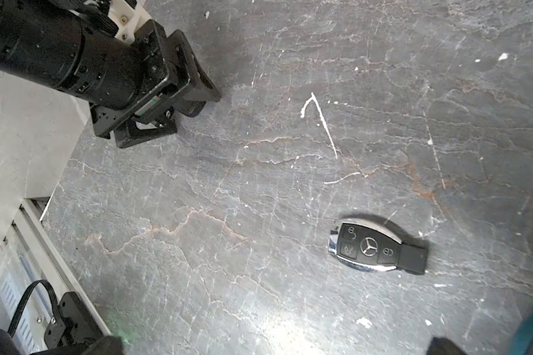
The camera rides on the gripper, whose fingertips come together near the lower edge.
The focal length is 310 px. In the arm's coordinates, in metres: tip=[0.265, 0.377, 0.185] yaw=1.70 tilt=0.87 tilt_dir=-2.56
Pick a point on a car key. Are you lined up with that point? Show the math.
Car key: at (366, 246)
Where the gripper would land if lowered straight down: (383, 305)
Offset right in the picture ~ -0.006 m
Offset up in the picture ~ 0.041 m
Picture right, in the arm's axes = (cos(yaw), sin(yaw)) = (cos(1.70), sin(1.70)) = (-0.129, 0.992)
Picture up, in the arm's axes = (-sin(yaw), cos(yaw)) = (-0.992, -0.129)
Move = offset right * picture right + offset up * picture up = -0.006 * (-0.129, 0.992) + 0.041 * (-0.992, -0.129) = (-0.040, -0.011) m
Target = tip + move = (0.265, 0.377) + (-0.040, -0.011) = (0.225, 0.366) m
Distance to move = sqrt((-0.040)**2 + (-0.011)**2) = 0.041 m
Lined up (within 0.02 m)? 0.041 >= 0.02, so no
